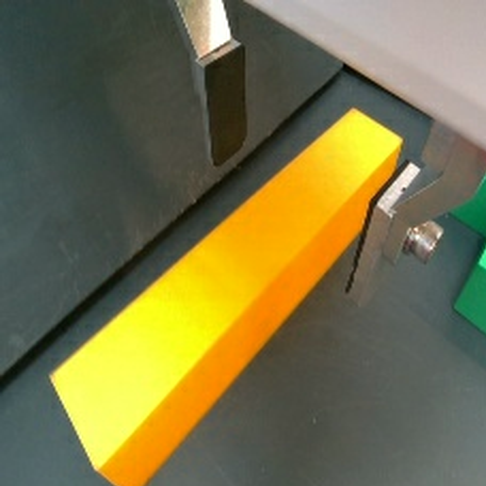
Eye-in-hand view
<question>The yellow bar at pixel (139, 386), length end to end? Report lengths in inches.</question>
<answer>About 7.7 inches</answer>
